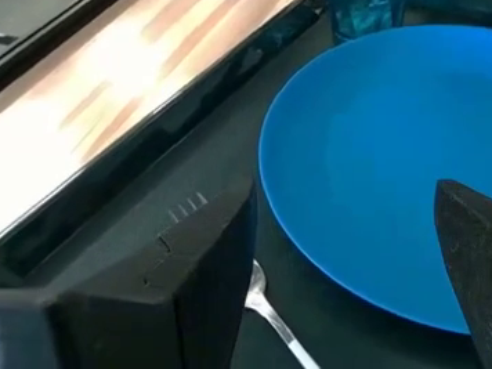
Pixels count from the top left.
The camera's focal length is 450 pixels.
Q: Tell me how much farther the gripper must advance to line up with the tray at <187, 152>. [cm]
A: about 19.4 centimetres
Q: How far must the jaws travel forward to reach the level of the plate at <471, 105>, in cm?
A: about 20.8 centimetres
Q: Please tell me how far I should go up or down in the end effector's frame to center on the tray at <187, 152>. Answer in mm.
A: 71 millimetres down
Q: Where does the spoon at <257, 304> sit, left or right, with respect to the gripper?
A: left
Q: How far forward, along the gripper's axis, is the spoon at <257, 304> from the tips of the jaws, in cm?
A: about 8.9 centimetres
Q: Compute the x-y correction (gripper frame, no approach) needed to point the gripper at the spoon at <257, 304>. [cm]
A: 3.8 centimetres left and 11.1 centimetres down
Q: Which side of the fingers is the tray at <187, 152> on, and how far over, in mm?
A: 99 millimetres left
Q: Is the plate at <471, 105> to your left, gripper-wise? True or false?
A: false
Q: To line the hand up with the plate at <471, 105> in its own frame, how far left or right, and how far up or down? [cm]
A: 10.3 centimetres right and 4.1 centimetres down
